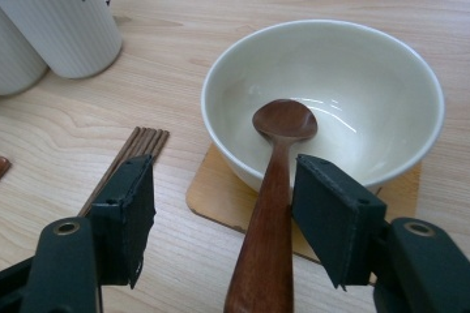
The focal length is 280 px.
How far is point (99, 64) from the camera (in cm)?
29.4
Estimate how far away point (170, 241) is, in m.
0.194
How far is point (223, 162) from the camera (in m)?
0.215
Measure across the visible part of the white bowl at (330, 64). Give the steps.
Real size ~ 11.8 cm
Edges: (201, 106), (443, 103)
Size in the image = sqrt((443 - 201)**2 + (106 - 103)**2) = 242 px
